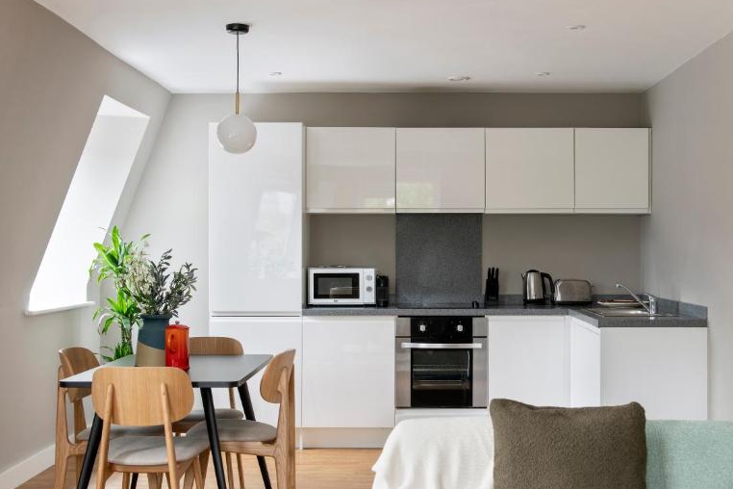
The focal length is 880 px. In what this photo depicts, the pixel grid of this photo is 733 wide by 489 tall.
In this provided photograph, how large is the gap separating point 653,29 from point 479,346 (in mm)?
2541

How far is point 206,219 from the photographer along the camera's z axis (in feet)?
23.4

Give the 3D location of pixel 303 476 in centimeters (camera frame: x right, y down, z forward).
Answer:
(-40, 147, 562)

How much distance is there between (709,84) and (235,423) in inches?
135

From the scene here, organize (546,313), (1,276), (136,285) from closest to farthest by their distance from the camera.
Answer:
(136,285), (1,276), (546,313)

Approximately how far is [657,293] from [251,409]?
320 centimetres

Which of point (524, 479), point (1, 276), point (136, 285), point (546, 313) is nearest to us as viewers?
point (524, 479)

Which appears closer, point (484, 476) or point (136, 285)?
point (484, 476)

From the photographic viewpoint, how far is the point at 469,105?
6996 mm

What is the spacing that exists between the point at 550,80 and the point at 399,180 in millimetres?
1332

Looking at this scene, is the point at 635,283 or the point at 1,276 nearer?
the point at 1,276

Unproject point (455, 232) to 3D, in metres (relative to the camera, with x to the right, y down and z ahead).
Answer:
(0.71, -0.10, 7.06)

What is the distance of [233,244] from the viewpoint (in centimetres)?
649

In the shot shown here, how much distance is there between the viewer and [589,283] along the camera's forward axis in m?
6.87

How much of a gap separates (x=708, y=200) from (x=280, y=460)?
2.99m

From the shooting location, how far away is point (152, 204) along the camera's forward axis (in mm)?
7154

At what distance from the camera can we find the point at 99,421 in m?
4.02

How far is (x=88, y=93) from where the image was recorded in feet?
18.0

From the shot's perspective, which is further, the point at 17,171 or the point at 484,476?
the point at 17,171

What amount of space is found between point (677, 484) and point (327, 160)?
167 inches

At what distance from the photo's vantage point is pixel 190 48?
553 centimetres

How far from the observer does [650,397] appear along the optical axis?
5.38 meters

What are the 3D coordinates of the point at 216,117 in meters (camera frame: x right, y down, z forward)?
(-1.18, -1.00, 7.12)
